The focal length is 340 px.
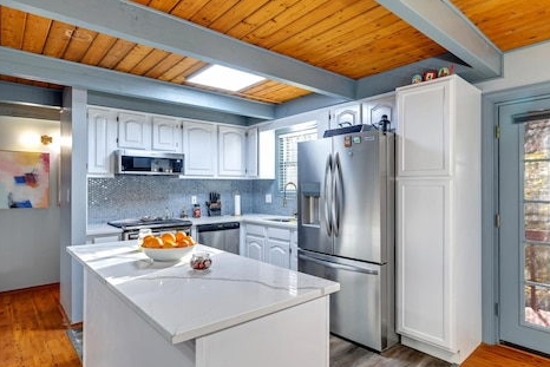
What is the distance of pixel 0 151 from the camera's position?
412cm

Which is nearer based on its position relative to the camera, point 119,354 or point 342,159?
point 119,354

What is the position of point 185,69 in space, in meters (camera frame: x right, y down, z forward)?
(-0.83, -1.07, 3.18)

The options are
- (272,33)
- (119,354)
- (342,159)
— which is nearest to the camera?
(119,354)

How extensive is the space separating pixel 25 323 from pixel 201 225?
1939 mm

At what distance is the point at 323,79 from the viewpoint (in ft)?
10.7

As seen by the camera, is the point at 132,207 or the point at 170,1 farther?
the point at 132,207

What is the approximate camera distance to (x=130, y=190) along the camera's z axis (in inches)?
166

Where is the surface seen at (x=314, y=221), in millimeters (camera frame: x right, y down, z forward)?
(379, 363, 3244)

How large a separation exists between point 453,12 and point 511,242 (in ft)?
6.12

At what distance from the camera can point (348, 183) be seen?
2.91 m

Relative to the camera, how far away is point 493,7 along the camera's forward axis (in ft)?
6.72

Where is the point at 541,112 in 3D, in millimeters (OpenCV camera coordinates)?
(2035, -540, 2586)

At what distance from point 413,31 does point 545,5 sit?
0.74 meters

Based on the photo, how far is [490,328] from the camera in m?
2.81

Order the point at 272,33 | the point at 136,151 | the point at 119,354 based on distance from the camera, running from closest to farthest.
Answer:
1. the point at 119,354
2. the point at 272,33
3. the point at 136,151

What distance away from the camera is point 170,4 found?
2.05 metres

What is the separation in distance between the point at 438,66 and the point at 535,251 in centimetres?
168

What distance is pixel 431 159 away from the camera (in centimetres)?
260

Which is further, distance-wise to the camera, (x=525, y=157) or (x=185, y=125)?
(x=185, y=125)

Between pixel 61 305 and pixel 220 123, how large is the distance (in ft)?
9.29

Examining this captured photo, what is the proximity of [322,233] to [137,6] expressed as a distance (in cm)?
224

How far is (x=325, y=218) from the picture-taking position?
3068 millimetres
